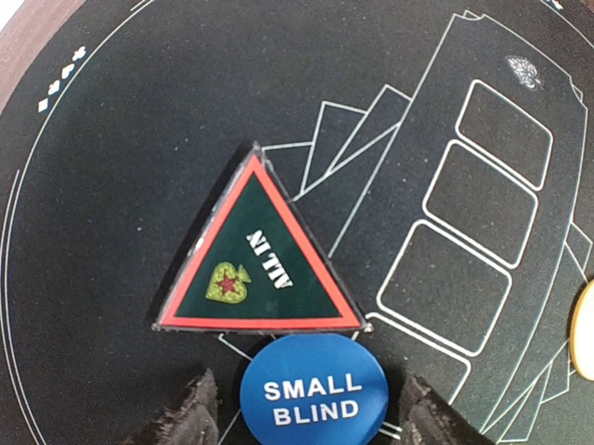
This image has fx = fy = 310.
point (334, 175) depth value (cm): 10
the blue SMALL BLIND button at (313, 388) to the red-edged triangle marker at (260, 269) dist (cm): 4
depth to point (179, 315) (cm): 9
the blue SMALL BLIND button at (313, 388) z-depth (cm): 9
